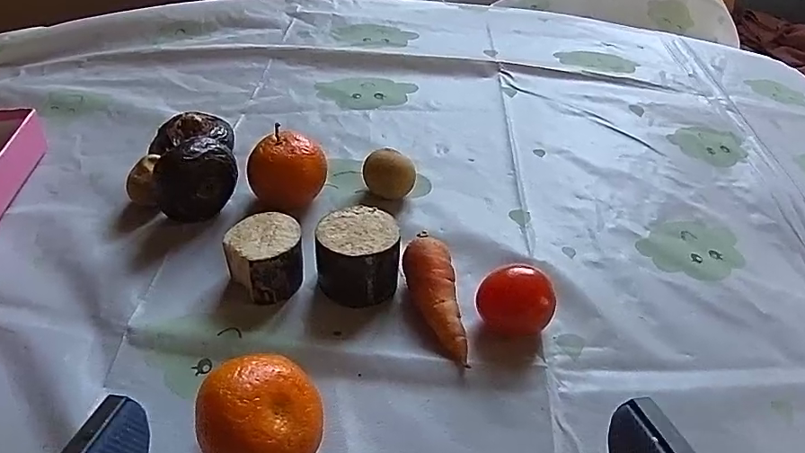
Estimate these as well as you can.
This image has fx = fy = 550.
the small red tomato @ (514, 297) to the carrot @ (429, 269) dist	0.036m.
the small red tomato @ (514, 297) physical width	0.031m.
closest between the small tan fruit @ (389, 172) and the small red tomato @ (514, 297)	The small red tomato.
